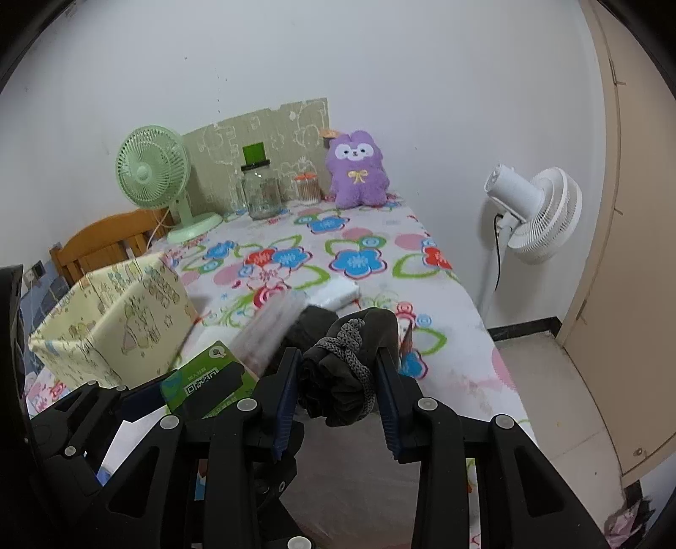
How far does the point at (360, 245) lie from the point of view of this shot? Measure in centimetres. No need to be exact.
41 centimeters.

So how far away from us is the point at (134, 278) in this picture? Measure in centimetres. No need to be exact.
26 centimeters.

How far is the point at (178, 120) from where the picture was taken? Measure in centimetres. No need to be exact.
55 centimeters.

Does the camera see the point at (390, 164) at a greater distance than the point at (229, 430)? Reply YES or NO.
YES.

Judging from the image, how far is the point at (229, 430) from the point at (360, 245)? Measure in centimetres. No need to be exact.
37 centimeters.

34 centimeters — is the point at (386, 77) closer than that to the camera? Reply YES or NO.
NO.

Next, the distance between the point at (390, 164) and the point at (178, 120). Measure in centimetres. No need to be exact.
66 centimeters.

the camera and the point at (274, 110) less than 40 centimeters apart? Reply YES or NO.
NO.

